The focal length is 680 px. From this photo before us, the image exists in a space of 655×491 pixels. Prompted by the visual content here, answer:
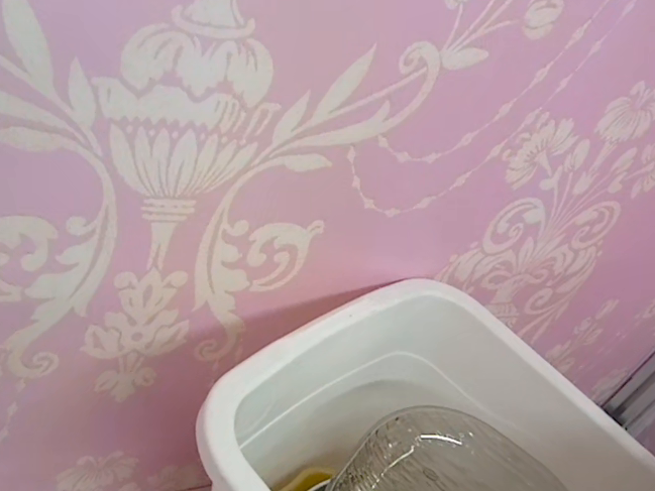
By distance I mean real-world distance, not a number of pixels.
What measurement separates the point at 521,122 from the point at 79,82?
23.9 centimetres

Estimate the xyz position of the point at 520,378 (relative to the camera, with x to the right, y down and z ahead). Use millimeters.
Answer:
(119, 80, 424)

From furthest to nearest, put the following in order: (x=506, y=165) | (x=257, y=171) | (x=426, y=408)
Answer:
(x=426, y=408), (x=506, y=165), (x=257, y=171)

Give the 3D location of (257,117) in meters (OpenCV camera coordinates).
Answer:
(-0.032, -0.051, 0.308)

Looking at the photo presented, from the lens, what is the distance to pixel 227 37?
27.9 centimetres

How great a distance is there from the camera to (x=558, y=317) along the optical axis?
57.4 centimetres

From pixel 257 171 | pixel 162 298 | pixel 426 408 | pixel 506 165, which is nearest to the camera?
pixel 257 171

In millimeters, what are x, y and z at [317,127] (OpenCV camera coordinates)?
(-6, -50, 328)

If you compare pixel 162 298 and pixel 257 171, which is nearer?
pixel 257 171

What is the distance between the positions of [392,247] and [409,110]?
89 millimetres

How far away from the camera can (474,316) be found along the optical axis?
1.427ft

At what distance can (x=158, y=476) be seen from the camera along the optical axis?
45.3 centimetres

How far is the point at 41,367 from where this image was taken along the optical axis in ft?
1.118

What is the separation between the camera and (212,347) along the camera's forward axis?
0.395 metres

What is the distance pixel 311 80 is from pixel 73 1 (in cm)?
10.5

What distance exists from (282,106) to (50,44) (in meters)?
0.101

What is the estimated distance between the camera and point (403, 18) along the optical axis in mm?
312

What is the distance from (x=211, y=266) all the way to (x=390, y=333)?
0.133 m

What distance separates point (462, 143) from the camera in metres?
0.382

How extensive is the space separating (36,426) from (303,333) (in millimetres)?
159

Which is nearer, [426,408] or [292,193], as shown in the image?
[292,193]

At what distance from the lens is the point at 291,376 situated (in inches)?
13.89

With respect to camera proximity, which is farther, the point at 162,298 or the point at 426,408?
the point at 426,408
